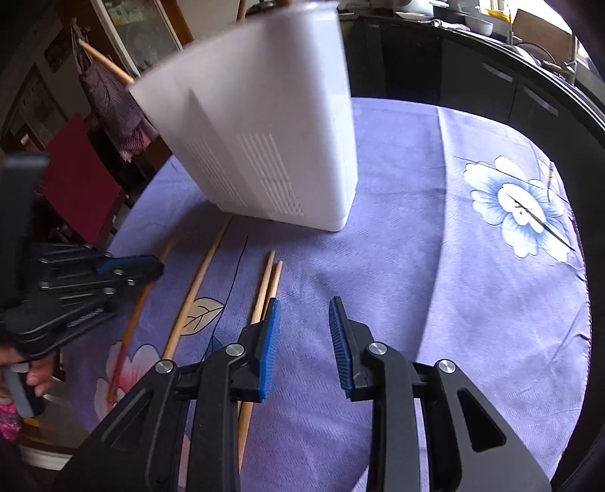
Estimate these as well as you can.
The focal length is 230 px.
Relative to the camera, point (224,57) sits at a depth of 2.9 in.
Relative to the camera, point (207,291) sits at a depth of 7.4 in.
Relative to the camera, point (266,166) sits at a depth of 5.5 in.
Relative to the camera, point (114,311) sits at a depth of 4.5 in.
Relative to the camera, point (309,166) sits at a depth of 5.0 in.
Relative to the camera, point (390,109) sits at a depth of 10.5 in.
